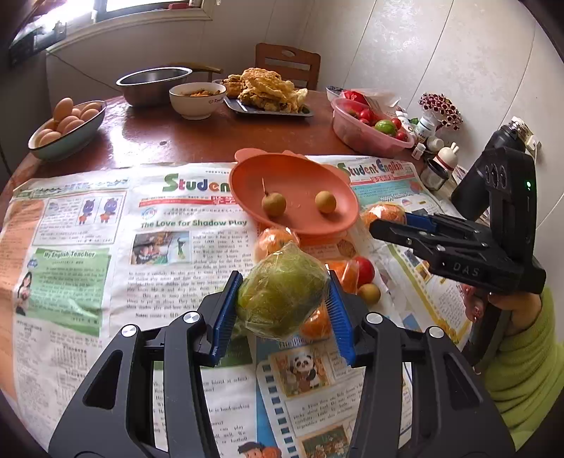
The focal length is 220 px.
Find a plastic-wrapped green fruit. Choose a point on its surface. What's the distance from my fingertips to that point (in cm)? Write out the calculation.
Where the fingertips would meet: pixel (281, 282), depth ≈ 13.1 cm
Plastic-wrapped green fruit: pixel (281, 291), depth ≈ 9.0 cm
Ahead = object depth - fingertip depth = 9.0 - 13.1 = -4.1 cm
Right of the fingertips ≈ 0.0 cm
Down from the fingertips ≈ -0.7 cm
Total distance = sqrt(ahead^2 + right^2 + down^2) = sqrt((-4.1)^2 + 0.0^2 + (-0.7)^2) = 4.2 cm
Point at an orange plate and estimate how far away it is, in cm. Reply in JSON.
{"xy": [292, 175], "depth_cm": 29.3}
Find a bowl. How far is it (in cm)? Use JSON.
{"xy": [189, 107], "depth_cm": 32.2}
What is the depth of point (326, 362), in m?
0.15
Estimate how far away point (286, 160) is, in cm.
29.0
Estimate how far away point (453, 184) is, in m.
0.51
